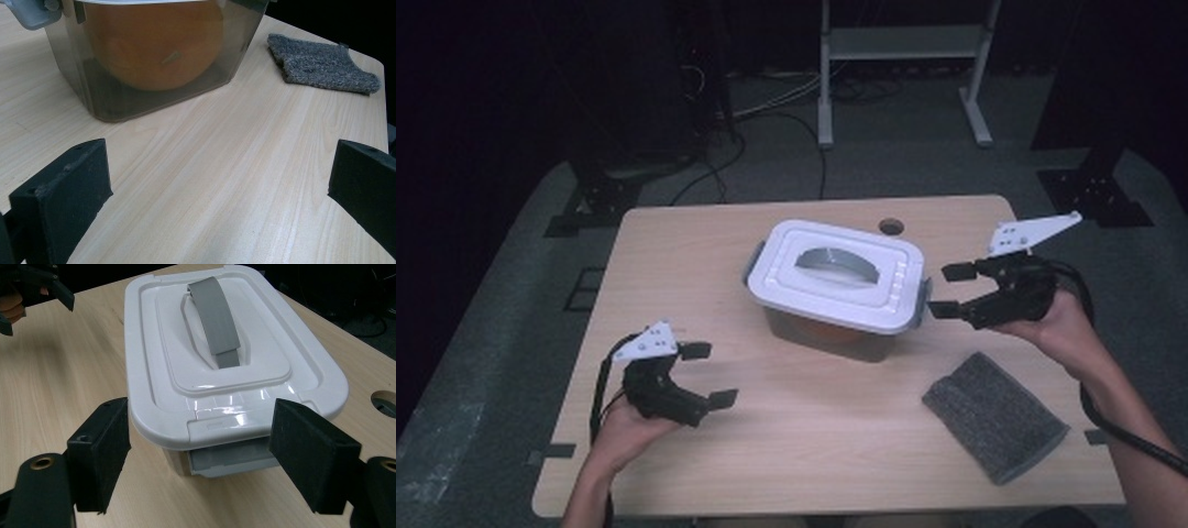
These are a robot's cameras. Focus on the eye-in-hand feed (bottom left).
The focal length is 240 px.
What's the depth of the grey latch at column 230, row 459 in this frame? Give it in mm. That's 172 mm.
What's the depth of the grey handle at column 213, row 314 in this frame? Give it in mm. That's 195 mm.
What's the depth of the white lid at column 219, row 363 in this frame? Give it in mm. That's 194 mm.
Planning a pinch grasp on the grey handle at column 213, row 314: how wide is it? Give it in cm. Looks like 2.5 cm.
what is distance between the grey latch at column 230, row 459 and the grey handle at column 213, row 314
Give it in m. My estimate is 0.115 m.
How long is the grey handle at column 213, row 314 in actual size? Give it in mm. It's about 81 mm long.
